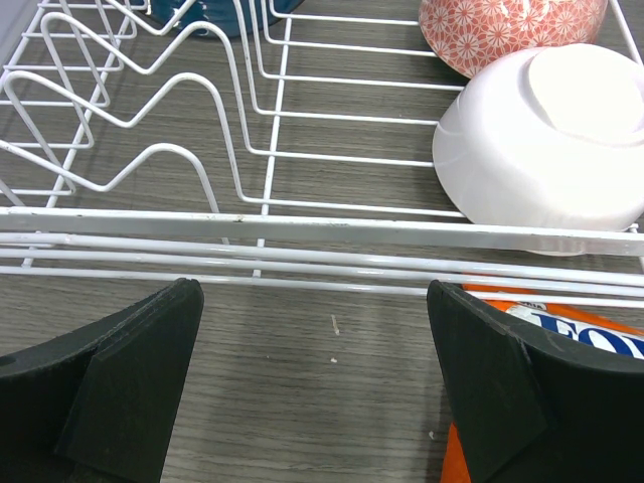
(1) What distance is the white bowl @ [543, 141] from the camera at? Reply in plain English.
Solution: It's 16.8 cm away.
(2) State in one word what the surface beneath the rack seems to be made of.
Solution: Wood
(3) What's the camera's distance to pixel [269, 180]? Reply in plain English.
Solution: Depth: 23.2 cm.
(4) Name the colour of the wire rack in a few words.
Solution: White
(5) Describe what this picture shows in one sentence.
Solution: A white wire dish rack holding upturned bowls stands on a grey wood-grain surface, with an orange package with blue and white printing beside it and two dark gripper fingers in the foreground.
